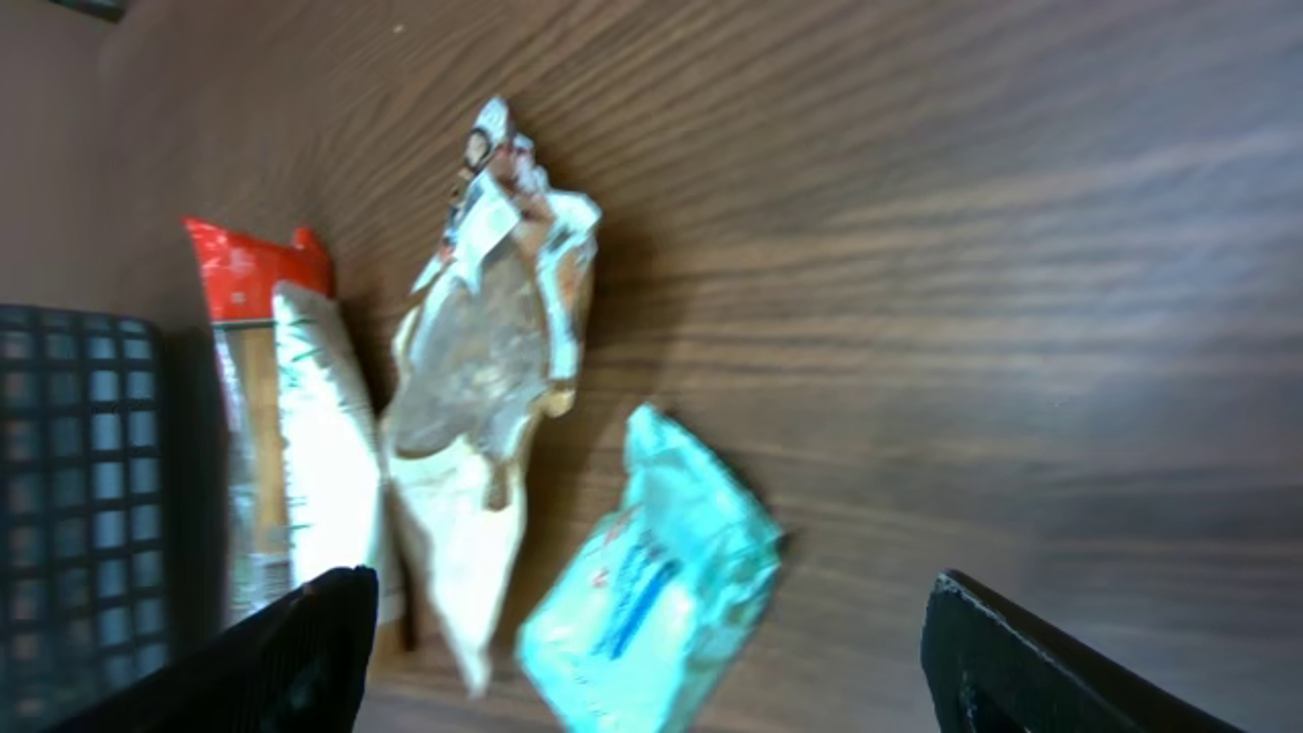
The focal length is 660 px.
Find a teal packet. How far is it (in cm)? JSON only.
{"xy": [640, 624], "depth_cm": 21.8}
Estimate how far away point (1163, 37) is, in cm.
15.2
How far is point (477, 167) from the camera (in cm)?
29.2
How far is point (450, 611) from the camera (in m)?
0.288
